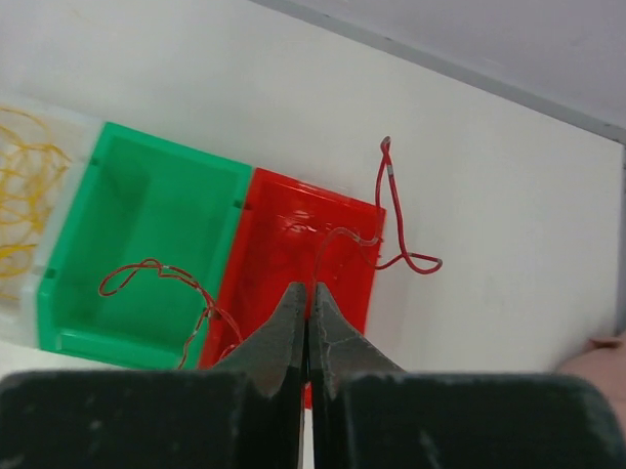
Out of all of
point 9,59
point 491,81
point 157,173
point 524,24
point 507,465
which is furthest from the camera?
point 491,81

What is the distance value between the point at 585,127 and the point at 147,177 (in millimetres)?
547

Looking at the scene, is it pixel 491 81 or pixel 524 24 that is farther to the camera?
pixel 491 81

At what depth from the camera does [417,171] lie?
49.2cm

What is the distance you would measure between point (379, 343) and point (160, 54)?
36.6 centimetres

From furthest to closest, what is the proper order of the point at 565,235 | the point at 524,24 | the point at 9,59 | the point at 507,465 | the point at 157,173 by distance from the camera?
the point at 565,235 > the point at 524,24 > the point at 9,59 > the point at 157,173 > the point at 507,465

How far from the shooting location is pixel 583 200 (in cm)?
53.9

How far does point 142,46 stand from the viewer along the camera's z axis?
0.448 m

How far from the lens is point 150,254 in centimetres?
40.3

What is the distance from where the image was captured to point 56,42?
428 mm

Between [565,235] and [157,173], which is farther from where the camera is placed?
[565,235]

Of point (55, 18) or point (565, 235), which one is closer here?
point (55, 18)

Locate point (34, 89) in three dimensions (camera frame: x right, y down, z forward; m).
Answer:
(-0.261, -0.136, 0.412)

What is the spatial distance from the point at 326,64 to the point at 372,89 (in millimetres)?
59

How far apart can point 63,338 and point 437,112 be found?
0.443 meters

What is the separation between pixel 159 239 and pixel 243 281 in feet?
0.283

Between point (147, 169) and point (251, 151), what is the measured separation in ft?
0.367

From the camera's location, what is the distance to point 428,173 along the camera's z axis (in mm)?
495

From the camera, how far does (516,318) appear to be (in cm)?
48.0

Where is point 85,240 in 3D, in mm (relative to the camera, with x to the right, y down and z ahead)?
(-177, 4, 341)

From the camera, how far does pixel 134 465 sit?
3.0cm

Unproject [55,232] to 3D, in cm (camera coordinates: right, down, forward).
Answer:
(-18.6, -0.1, 31.7)

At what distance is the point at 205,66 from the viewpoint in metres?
0.460
